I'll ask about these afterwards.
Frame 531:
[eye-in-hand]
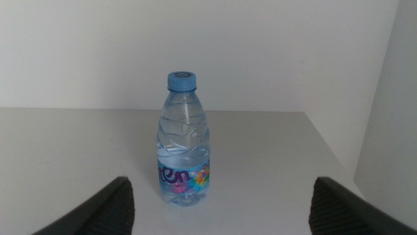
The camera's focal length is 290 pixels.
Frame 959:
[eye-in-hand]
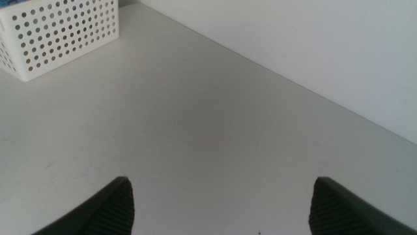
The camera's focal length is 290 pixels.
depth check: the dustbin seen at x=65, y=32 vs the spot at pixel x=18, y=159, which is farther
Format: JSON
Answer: {"estimate": "dustbin seen at x=65, y=32"}
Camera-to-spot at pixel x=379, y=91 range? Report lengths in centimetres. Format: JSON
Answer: {"estimate_cm": 55}
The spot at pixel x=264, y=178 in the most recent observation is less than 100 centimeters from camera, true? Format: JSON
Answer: {"estimate": true}
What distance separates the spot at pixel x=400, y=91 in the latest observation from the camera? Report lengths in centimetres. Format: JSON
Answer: {"estimate_cm": 52}
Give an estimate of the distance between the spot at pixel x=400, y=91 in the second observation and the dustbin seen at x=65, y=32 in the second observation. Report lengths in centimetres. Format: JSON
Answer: {"estimate_cm": 62}
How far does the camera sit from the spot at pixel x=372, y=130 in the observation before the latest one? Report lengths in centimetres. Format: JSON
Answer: {"estimate_cm": 66}
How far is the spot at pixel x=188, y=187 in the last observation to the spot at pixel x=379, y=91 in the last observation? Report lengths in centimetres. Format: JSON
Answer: {"estimate_cm": 39}
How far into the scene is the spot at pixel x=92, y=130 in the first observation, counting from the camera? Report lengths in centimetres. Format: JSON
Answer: {"estimate_cm": 56}
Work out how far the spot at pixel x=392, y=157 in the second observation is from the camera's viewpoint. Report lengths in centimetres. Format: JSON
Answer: {"estimate_cm": 51}
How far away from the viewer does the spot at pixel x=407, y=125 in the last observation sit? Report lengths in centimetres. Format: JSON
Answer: {"estimate_cm": 55}
